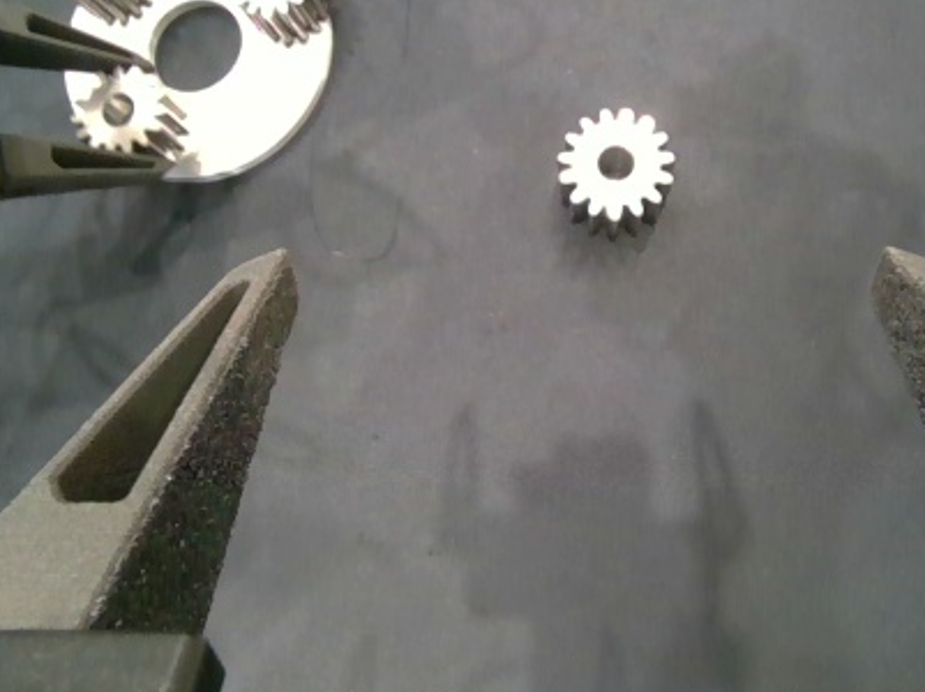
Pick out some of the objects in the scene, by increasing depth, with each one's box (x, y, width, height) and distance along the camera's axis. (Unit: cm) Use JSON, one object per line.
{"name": "silver metal gear", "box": [558, 108, 118, 132], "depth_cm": 34.3}
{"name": "silver metal gear", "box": [72, 67, 115, 92], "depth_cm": 35.3}

